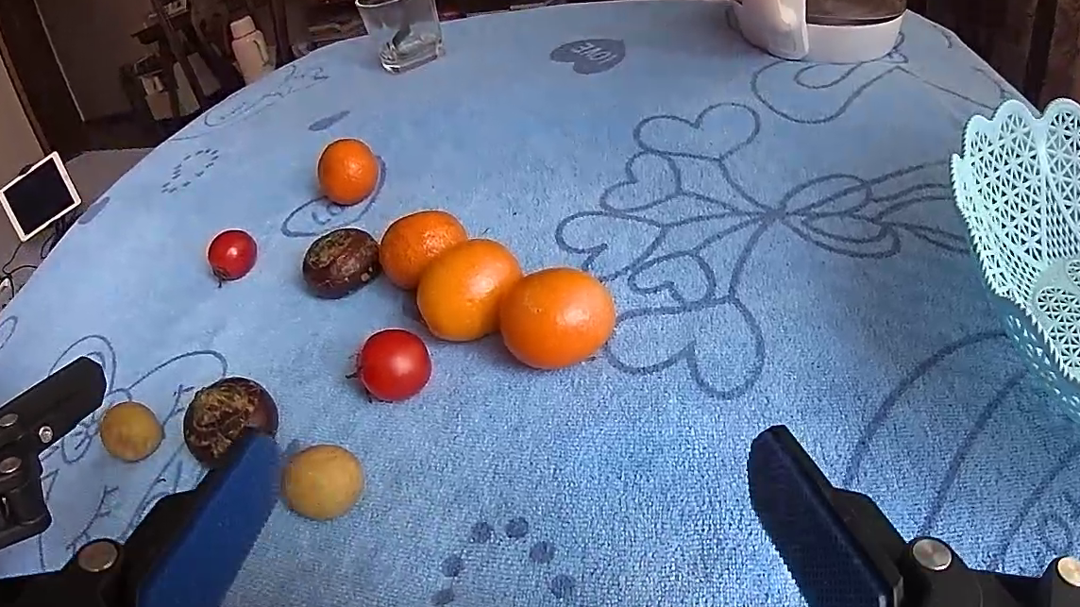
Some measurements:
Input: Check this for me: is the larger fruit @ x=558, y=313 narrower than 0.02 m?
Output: no
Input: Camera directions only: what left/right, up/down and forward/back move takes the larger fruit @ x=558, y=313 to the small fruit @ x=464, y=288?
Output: left: 0.034 m, up: 0.008 m and forward: 0.020 m
